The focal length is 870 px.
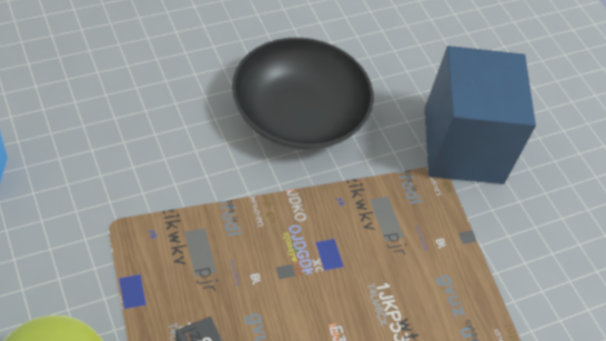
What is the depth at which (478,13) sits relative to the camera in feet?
2.92

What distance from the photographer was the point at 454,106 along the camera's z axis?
699 mm

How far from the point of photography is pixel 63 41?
0.81 meters

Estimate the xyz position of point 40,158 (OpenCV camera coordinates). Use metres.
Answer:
(-0.220, -0.010, 0.728)

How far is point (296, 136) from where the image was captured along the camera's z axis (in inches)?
30.21

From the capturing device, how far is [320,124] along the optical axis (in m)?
0.78

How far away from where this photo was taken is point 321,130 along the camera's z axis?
2.540ft

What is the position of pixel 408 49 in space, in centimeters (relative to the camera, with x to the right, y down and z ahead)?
(10.4, -11.9, 85.0)

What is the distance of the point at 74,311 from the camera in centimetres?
65.2

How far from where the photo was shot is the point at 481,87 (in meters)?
0.71

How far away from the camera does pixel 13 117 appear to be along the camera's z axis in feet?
2.46
